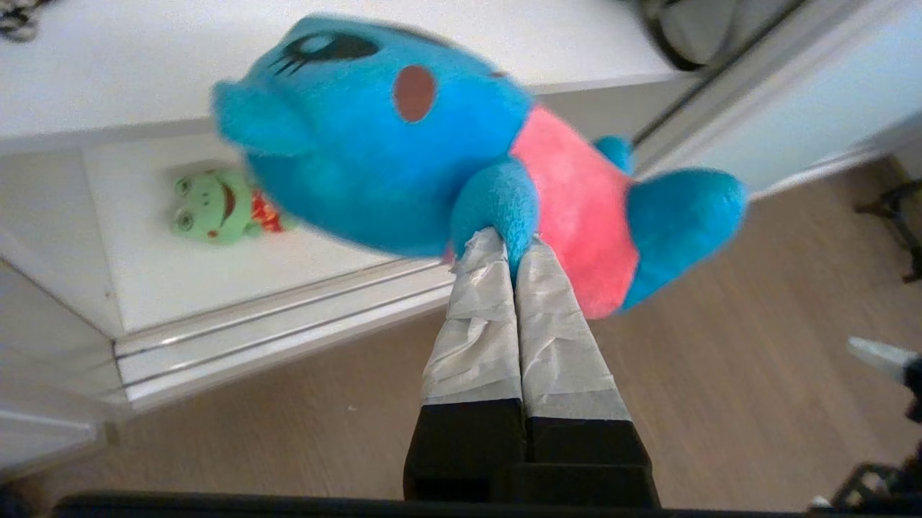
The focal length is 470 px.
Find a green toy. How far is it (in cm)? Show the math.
Pixel: (225, 213)
Edge pixels: (222, 169), (237, 240)
Span in pixels = √((237 - 222)² + (240 - 169)²) = 73 px
Actual span ≈ 11.5 cm
Distance from the camera = focal length × actual span / span in pixels = 470 × 11.5 / 73 = 74.0 cm
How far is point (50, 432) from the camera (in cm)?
52.1
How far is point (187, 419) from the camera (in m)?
0.72
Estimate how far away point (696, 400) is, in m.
1.09
